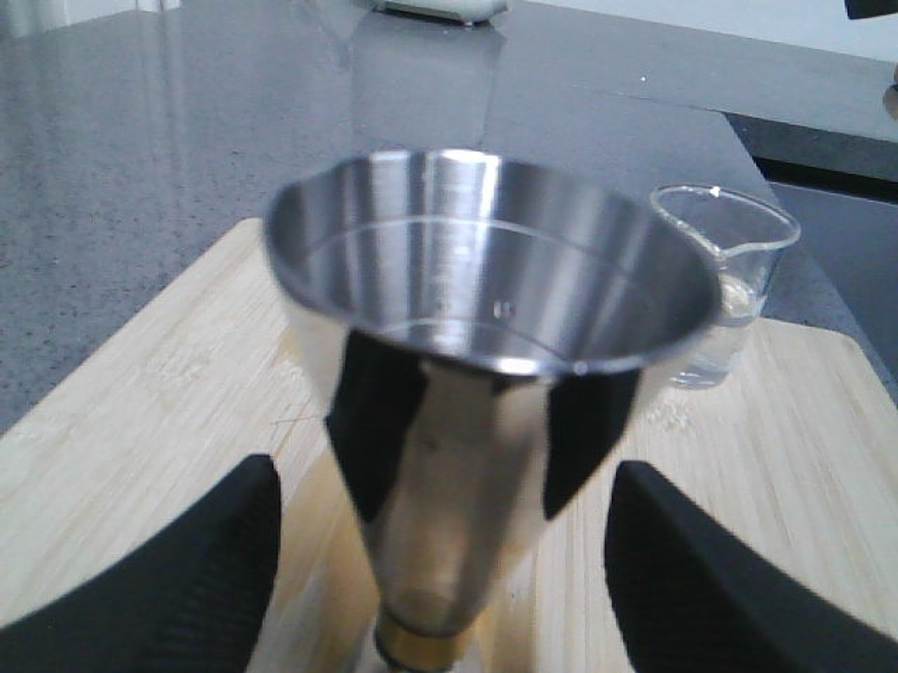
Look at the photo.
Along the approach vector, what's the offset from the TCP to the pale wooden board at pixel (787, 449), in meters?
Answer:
Around 0.099 m forward.
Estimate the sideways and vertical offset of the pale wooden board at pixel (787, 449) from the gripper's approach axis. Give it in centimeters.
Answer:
Move 11.2 cm to the right and 5.2 cm down.
